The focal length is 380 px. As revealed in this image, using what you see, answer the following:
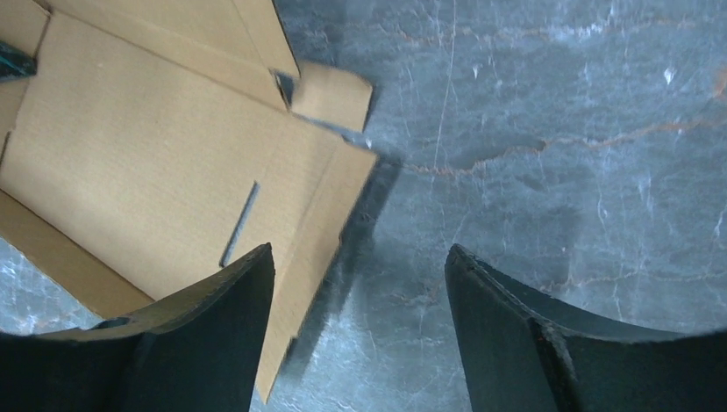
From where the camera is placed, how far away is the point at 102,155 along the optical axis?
23.3cm

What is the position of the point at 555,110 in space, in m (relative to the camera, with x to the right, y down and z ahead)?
(0.080, -0.040, 0.158)

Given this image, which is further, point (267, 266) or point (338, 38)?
point (338, 38)

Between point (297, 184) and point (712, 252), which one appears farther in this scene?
point (297, 184)

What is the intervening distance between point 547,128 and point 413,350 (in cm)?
11.3

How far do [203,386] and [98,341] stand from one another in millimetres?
37

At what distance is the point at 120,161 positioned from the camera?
22.8 cm

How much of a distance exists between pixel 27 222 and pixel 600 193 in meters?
0.32

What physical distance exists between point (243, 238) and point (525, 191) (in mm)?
140

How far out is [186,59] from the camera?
20.4 centimetres

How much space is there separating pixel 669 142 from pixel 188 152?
22.7cm

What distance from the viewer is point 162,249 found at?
0.709 ft

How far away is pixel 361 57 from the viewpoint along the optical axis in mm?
184

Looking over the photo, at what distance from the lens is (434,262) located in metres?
0.17

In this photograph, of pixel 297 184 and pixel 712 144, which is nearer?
pixel 712 144

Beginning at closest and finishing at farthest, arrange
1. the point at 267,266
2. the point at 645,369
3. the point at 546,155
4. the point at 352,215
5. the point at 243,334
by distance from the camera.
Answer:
1. the point at 645,369
2. the point at 243,334
3. the point at 267,266
4. the point at 546,155
5. the point at 352,215

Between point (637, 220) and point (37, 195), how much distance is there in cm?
34.1

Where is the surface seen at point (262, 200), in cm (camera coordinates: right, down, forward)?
(-5.3, -0.3, 19.8)

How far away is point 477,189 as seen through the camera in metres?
0.17

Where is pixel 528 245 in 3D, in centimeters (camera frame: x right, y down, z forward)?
(6.9, 1.7, 15.9)

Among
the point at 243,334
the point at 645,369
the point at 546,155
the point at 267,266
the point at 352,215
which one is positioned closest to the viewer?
the point at 645,369

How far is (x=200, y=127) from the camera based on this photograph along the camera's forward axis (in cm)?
21.1

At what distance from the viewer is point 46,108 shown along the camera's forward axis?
250 millimetres
